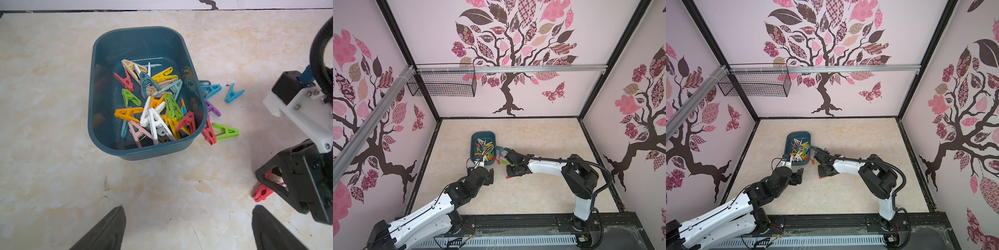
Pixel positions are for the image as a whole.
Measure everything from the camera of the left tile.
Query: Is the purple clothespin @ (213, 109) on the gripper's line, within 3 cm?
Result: no
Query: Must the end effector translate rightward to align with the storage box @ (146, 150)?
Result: no
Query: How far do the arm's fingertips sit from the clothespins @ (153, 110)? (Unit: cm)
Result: Around 17.5 cm to the clothespins @ (153, 110).
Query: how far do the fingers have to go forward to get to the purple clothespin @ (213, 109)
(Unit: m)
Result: Approximately 0.219 m.
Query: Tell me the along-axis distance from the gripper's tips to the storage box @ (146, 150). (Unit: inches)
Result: I'd say 3.7 in.
